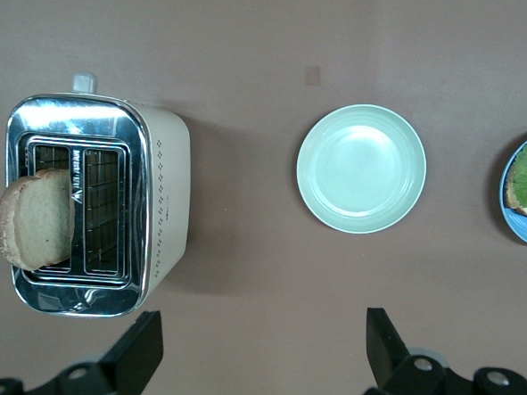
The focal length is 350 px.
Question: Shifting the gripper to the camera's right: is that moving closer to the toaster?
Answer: no

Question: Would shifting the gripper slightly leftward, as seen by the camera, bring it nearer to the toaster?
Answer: yes

